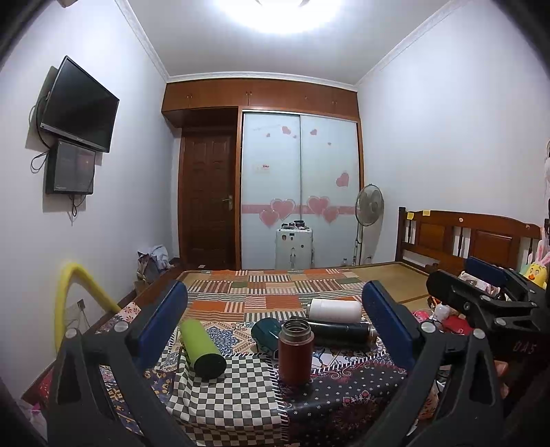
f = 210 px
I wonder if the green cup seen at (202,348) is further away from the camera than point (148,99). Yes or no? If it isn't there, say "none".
no
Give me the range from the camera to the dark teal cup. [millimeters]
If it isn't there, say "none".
about 402 mm
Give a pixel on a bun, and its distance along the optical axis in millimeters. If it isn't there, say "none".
none
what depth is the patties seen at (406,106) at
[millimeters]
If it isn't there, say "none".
none
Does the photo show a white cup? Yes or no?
yes
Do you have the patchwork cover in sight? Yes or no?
yes
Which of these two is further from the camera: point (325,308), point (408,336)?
point (325,308)
